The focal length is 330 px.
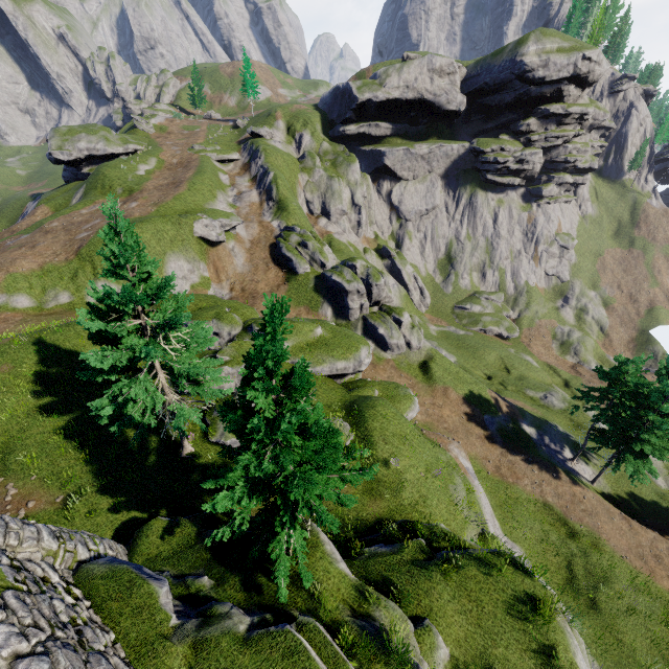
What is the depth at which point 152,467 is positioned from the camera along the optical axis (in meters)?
16.8

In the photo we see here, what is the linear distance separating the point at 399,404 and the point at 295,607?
15516 millimetres

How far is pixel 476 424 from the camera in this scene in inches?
1280

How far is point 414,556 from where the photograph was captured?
12.4 metres

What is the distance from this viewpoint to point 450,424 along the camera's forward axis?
104 feet

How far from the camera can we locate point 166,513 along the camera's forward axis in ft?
49.5

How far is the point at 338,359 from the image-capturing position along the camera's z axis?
2470 centimetres

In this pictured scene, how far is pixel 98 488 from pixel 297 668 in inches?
514

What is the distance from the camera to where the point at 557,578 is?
2259 centimetres

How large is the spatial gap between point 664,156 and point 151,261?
334 ft

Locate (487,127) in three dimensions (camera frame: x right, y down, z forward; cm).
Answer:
(2919, -3954, 6375)

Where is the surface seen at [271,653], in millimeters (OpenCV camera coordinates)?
(-1397, 7056, 7391)

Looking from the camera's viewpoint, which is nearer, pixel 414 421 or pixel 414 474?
pixel 414 474

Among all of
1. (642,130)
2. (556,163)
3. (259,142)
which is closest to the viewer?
(259,142)

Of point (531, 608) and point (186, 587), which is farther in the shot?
point (531, 608)

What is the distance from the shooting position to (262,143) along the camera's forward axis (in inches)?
2162

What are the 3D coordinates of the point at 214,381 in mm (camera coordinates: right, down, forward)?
(-5921, 2301, 16547)

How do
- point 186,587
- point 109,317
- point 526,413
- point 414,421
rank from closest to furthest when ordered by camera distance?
point 186,587 < point 109,317 < point 414,421 < point 526,413

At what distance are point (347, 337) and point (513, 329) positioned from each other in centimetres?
4364

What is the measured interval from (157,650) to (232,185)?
2113 inches

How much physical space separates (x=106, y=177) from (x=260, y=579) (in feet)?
176

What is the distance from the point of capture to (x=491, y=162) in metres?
60.1

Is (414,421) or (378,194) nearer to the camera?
(414,421)
